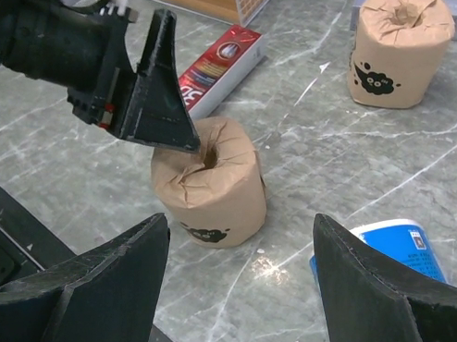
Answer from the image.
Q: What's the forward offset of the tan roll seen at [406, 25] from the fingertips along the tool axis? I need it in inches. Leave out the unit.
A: 12.9
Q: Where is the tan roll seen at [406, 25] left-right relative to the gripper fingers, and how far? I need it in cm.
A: 18.3 to the right
